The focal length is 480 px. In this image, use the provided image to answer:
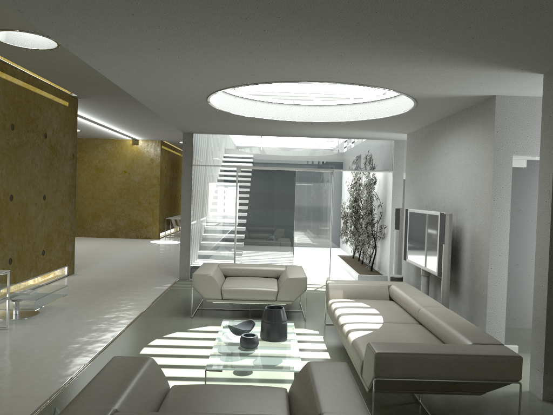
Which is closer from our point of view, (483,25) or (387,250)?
(483,25)

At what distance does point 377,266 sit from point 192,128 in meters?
4.66

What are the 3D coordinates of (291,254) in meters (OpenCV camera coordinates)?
(0.28, 0.86, 8.85)

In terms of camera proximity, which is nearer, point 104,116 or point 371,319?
point 371,319

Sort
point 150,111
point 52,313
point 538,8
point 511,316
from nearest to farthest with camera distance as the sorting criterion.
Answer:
1. point 538,8
2. point 511,316
3. point 52,313
4. point 150,111

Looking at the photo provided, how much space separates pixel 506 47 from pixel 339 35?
3.96 feet

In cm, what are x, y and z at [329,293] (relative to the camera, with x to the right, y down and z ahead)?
(63, 102, 569)

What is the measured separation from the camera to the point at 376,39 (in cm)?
328

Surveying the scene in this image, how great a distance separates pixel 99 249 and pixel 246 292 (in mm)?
7933

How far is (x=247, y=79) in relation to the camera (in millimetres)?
4543

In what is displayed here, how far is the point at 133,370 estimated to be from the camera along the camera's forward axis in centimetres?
276

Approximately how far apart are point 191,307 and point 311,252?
3265 mm

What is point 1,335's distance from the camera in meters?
5.19

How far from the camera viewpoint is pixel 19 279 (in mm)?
7072

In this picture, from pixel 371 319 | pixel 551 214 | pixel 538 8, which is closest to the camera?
pixel 538 8

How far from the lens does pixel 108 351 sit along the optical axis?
15.7 feet

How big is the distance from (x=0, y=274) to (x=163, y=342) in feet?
6.48

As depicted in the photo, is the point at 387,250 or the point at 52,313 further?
the point at 387,250

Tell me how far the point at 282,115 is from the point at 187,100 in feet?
5.47

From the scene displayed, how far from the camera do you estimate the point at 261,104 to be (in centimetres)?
678

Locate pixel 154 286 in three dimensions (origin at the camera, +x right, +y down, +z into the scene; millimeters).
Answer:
(-2057, 1336, 8089)

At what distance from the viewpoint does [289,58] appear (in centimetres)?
380

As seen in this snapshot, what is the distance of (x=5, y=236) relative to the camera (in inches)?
262
